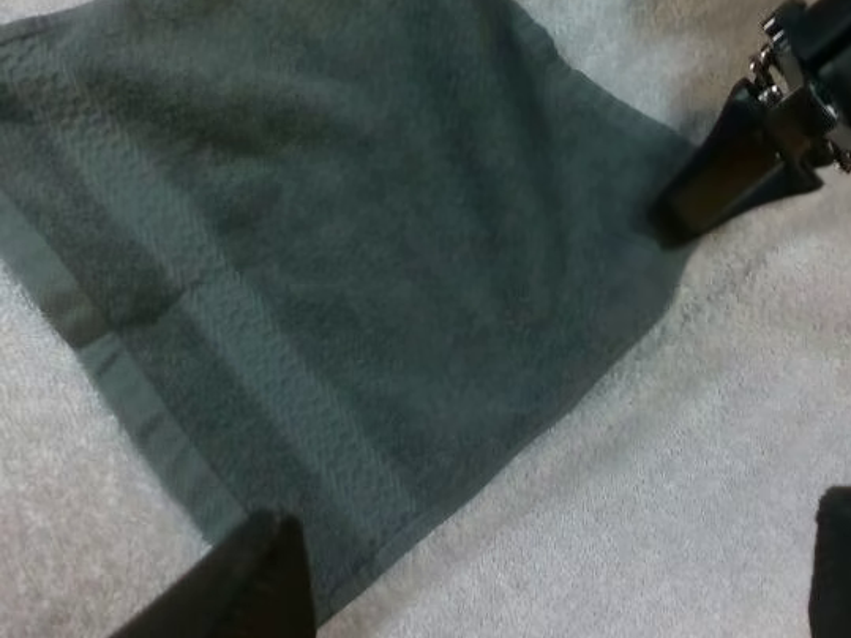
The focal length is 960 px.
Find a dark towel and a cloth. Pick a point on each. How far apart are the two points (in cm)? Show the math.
Dark towel: at (321, 206), depth ≈ 43.5 cm
Cloth: at (829, 349), depth ≈ 48.0 cm
Gap across the image ≈ 25.2 cm
Depth gap = 48.0 − 43.5 = 4.5 cm
Total distance = √(gap across the image² + depth gap²) = √(25.2² + 4.5²) = 25.6 cm
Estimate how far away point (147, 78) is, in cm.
43.6
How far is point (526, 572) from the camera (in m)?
0.41
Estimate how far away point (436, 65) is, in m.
0.47
